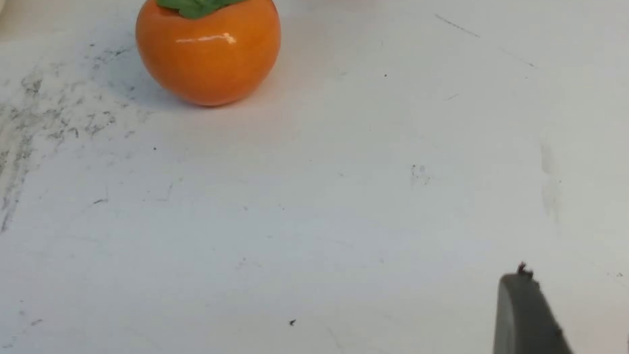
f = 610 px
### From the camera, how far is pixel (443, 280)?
26.3 centimetres from the camera.

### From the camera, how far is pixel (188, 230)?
29.7 centimetres from the camera.

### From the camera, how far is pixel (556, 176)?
30.2 centimetres from the camera.

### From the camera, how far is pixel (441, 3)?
43.8 centimetres from the camera.

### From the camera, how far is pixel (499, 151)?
31.9 centimetres from the camera.

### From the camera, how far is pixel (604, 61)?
37.0 centimetres from the camera.

